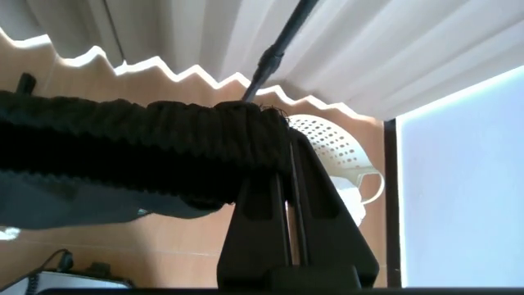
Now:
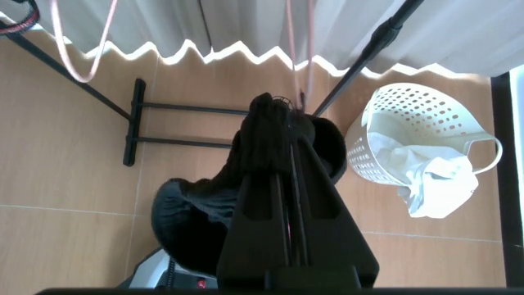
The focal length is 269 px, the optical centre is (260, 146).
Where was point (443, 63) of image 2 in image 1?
[347, 103]
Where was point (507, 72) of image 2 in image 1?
[394, 118]
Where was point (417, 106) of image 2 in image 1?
[322, 139]
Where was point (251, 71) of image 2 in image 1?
[169, 88]
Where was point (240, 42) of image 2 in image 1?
[157, 57]
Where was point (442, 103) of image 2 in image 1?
[342, 138]
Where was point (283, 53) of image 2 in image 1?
[204, 72]
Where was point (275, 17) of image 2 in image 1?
[193, 35]
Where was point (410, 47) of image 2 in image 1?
[319, 84]
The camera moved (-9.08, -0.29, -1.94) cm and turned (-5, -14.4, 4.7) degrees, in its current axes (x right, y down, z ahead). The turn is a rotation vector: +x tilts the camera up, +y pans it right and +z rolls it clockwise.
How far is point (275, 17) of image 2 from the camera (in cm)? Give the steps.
Same point in image 1: (193, 35)
Lens distortion: small
Corrected for the turn = (193, 35) rotated by (5, 14.4, -4.7) degrees = (251, 14)
Parallax in x = 251 − 275 = -24 px
Pixels from centre = 251 − 260 = -9 px
Depth = (focal length × move right − pixels from centre × move ahead) ÷ parallax = (269 × (-9.08) − (-9) × (-1.94)) ÷ (-24) = (-2442.52 − 17.46) ÷ (-24) = -2459.98 ÷ (-24) = 102.5 cm
